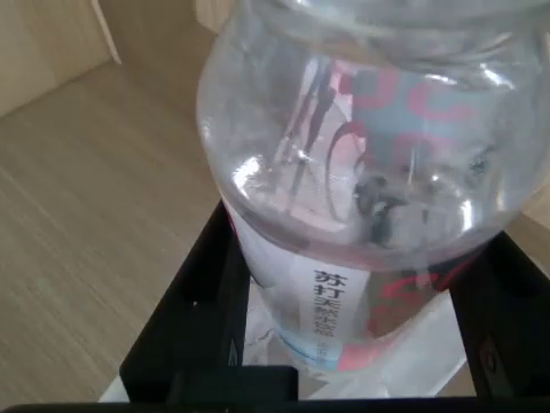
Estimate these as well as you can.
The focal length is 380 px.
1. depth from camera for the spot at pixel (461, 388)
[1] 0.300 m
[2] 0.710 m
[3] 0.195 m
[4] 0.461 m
1
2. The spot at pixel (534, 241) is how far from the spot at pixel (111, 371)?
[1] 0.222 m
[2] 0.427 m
2
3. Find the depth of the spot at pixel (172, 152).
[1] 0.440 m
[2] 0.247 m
1
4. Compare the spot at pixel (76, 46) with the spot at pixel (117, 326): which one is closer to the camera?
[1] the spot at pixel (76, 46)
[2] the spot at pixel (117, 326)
2
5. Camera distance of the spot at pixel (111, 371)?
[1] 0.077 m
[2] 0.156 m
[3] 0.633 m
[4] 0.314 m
4
